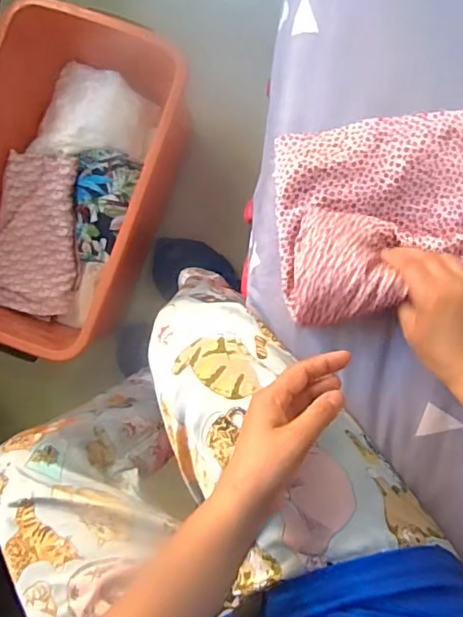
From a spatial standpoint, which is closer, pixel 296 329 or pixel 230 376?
pixel 230 376

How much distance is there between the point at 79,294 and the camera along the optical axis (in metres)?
0.974

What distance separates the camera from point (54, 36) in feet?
3.090

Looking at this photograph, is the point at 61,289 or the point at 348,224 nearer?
the point at 348,224

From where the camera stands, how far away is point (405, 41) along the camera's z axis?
0.533 m

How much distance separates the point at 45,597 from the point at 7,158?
712mm

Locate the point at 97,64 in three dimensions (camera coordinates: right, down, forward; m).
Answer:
(-0.236, -0.430, 0.979)

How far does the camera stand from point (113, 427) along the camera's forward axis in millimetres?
708

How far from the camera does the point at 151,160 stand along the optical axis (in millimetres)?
821

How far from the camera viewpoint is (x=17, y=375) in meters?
1.112

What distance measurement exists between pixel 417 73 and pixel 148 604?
1.705 ft

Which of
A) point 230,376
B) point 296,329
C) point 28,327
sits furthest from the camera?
point 28,327

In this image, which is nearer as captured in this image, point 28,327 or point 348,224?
point 348,224

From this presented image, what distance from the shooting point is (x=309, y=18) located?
1.829 feet

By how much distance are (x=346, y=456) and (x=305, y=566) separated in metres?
0.095

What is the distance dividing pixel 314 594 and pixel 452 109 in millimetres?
459

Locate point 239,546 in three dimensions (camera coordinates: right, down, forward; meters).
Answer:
(0.006, 0.168, 0.374)

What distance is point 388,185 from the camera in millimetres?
524

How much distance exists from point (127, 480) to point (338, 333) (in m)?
0.313

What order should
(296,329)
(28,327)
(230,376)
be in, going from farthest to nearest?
(28,327) > (296,329) > (230,376)

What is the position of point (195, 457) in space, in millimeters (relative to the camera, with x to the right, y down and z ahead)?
(-33, 140, 501)

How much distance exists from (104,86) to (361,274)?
67.9 cm

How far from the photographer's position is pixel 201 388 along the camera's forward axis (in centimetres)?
48.7
